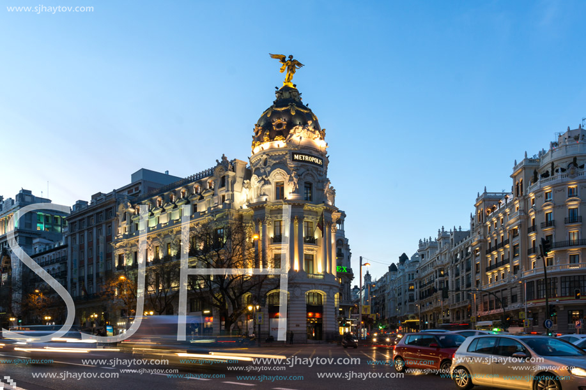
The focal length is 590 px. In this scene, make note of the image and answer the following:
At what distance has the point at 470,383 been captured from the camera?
15594mm

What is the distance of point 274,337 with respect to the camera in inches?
2544

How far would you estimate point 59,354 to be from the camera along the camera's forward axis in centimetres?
3334

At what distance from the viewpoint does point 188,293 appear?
69625 mm

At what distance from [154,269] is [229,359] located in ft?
166

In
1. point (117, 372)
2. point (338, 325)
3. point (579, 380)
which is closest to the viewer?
point (579, 380)

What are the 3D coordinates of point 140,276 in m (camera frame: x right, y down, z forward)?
(-19.74, 10.54, 76.94)

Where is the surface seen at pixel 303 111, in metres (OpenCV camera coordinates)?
(1.30, -10.06, 71.19)

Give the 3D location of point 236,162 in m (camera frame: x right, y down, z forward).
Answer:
(-7.07, -4.05, 73.62)

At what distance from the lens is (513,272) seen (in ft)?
253

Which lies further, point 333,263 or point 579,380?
point 333,263

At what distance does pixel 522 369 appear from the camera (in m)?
13.9

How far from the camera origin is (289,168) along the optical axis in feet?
221

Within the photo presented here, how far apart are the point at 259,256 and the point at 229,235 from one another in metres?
4.41

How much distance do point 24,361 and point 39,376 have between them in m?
8.01

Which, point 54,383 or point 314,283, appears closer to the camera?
point 54,383

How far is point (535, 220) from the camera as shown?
71.8m

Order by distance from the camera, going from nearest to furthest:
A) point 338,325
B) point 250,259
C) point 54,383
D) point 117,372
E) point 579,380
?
point 579,380
point 54,383
point 117,372
point 250,259
point 338,325

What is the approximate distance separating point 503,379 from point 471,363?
1216mm

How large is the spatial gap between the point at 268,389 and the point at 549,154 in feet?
218

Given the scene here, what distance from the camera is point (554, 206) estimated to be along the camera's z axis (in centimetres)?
6900

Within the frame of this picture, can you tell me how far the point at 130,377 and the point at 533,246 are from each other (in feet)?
210
